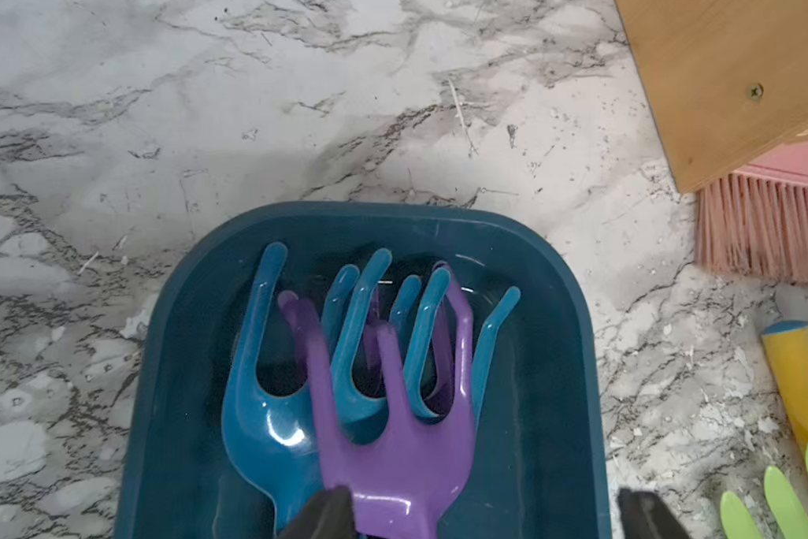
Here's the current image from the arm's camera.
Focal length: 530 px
The straight-line distance between the gripper tips and the pink brush seen at [781, 230] is 302 millimeters.
